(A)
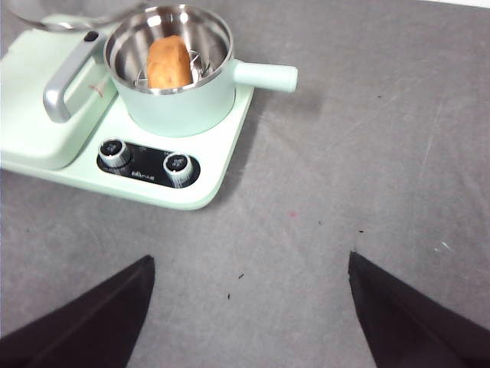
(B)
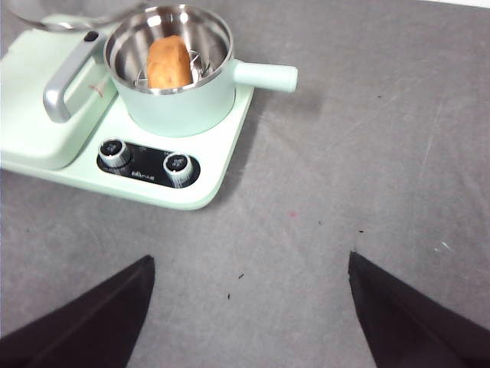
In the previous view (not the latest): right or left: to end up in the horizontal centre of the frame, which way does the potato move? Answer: Right.
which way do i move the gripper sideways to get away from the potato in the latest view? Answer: Right.
